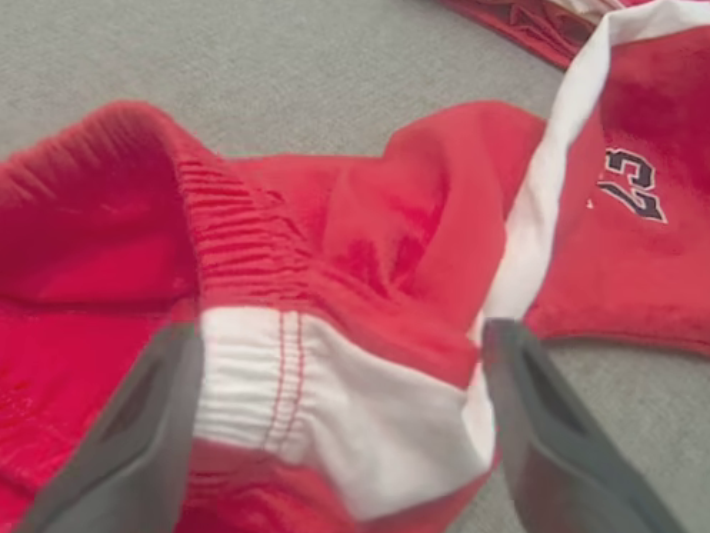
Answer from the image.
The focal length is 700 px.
what is distance between the spot at (247, 243) and the spot at (385, 429)
(Unit: centimetres)
Answer:
4.2 centimetres.
Where in the image can you see the waistband? Write "unknown" for anything that's not in the picture.
Answer:
(245, 379)
Say the depth of the spot at (352, 215). (Unit: centimetres)
Answer:
16.6 centimetres.
